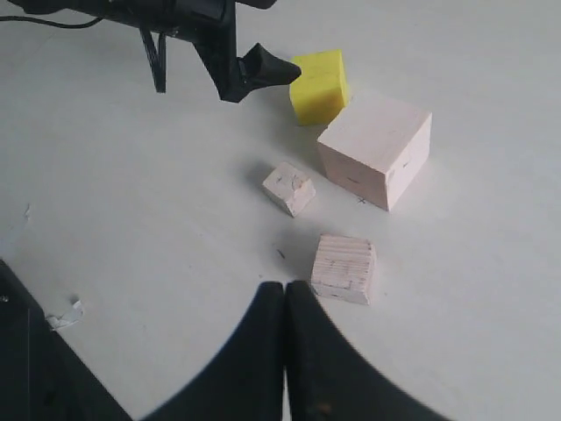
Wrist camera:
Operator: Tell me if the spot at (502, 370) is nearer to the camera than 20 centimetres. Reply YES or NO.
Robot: NO
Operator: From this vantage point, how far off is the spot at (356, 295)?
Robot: Close to 40.0 centimetres.
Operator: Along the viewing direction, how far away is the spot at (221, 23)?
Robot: About 37.5 centimetres.
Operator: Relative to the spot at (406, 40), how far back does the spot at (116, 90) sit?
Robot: The gap is 10.7 centimetres.
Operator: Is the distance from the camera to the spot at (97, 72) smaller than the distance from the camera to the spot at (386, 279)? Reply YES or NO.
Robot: NO
